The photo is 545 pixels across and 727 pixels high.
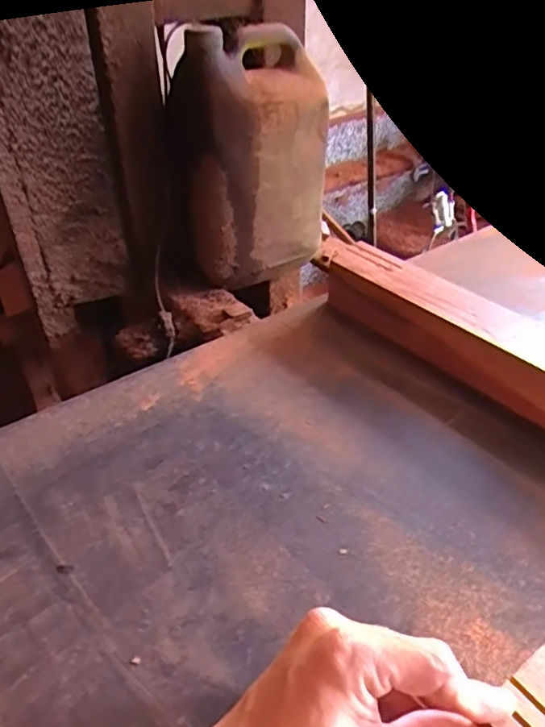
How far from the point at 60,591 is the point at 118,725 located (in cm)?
9.3

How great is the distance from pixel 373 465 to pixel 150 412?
194mm

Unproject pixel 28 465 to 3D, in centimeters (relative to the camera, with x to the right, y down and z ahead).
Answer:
(-19.0, 7.9, 45.3)

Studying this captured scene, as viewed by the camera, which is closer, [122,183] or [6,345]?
[122,183]

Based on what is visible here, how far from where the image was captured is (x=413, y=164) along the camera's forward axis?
1809 millimetres

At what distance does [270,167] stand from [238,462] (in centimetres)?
37.4

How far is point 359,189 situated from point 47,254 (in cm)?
125.1

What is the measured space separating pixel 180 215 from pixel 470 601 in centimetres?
55.6

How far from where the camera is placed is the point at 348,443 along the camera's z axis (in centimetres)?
47.3

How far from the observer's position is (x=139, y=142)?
0.705 metres

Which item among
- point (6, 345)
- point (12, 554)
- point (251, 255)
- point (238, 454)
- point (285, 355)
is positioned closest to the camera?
point (12, 554)

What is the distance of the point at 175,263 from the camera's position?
748 millimetres

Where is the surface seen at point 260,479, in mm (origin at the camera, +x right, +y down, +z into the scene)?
(-9, 89, 443)

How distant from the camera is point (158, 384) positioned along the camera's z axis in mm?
530

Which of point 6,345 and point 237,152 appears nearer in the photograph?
point 237,152

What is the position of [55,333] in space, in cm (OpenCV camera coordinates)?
(-27.8, -3.9, 74.7)

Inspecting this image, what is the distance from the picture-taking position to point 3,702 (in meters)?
0.320

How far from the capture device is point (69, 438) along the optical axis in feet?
1.552

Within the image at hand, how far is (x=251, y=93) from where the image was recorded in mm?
634

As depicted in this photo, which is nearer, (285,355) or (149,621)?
(149,621)

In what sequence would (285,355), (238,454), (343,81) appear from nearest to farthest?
(238,454) < (285,355) < (343,81)

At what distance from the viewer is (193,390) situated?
52.3 centimetres

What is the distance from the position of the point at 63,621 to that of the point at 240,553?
0.117m
